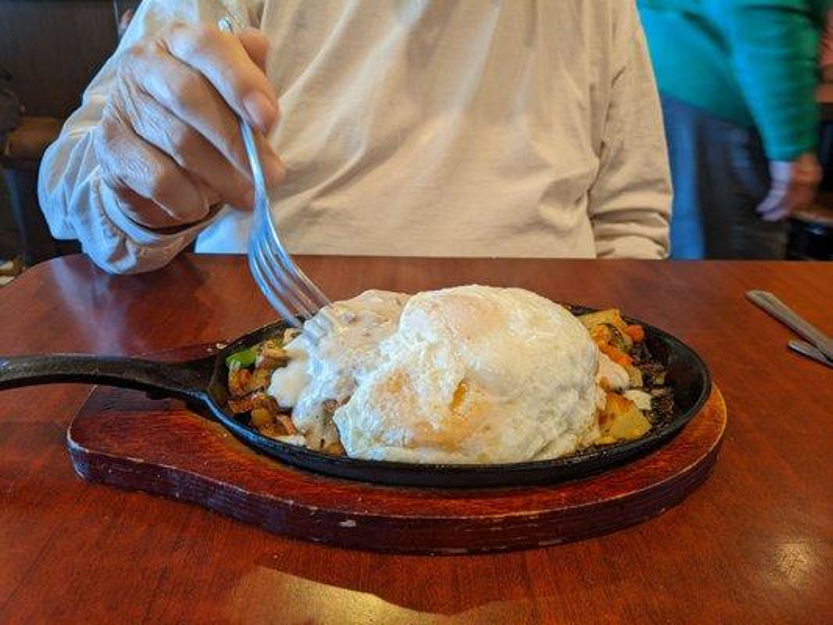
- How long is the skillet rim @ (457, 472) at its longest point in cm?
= 21.5
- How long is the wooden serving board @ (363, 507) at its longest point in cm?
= 27.8
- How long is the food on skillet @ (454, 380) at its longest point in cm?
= 21.4
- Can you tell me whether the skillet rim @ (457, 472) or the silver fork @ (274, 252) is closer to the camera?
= skillet rim
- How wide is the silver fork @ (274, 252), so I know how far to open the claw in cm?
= 2.2
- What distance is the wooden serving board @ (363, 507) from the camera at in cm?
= 51.9
